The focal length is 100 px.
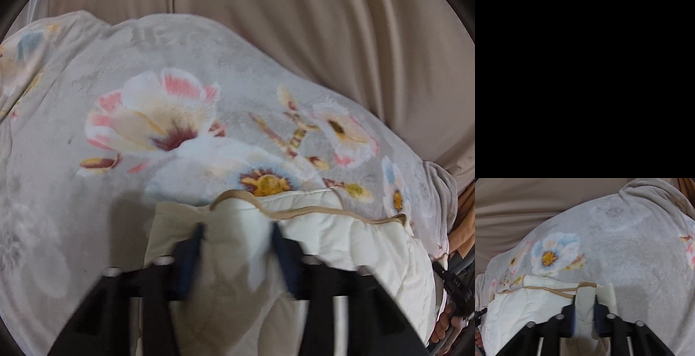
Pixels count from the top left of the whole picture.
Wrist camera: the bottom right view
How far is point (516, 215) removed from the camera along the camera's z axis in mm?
301

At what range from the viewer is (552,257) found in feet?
0.828

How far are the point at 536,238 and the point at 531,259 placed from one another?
0.086 metres

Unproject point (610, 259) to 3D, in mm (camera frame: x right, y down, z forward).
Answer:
(51, -15, 188)

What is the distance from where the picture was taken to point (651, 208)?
0.197 meters

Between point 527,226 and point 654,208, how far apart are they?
0.517m

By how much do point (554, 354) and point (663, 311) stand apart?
156 mm

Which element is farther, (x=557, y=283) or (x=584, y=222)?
(x=584, y=222)

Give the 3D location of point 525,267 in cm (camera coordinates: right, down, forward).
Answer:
(-19.7, -0.1, 27.9)

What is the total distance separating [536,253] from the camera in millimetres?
280

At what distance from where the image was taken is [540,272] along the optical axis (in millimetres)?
247

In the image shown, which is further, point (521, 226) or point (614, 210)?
point (521, 226)

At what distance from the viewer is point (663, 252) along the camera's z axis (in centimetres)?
15.2

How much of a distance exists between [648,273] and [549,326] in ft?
0.556

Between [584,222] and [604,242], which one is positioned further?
[584,222]

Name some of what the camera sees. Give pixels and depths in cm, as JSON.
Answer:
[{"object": "blanket", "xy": [638, 256], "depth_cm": 17.0}]

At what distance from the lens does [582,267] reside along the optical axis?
0.669 feet

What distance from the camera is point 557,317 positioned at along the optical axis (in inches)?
2.91
